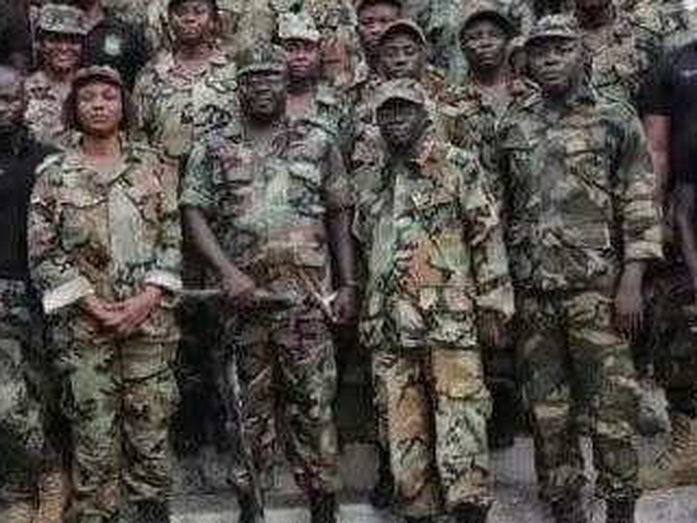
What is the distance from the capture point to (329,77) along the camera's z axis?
7.71 m

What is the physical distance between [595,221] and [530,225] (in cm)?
25

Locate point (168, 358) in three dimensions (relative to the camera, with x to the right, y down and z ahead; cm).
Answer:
(-66, 35, 708)

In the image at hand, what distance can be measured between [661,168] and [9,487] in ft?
8.91

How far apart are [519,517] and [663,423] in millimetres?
672

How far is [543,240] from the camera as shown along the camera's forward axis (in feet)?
23.3

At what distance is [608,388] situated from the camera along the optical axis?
278 inches

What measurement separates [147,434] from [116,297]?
20.3 inches

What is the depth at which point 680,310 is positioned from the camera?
24.0ft

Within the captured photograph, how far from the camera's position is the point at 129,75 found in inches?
300

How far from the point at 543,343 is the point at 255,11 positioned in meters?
1.84

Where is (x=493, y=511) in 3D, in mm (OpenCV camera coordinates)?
(560, 965, 7585)

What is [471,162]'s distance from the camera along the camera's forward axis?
7115 mm

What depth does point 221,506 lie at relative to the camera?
7620mm

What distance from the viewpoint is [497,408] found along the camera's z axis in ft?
25.5

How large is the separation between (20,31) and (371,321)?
1927 millimetres

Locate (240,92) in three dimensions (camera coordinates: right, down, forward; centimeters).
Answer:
(-40, -62, 715)

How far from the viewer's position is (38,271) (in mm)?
6906
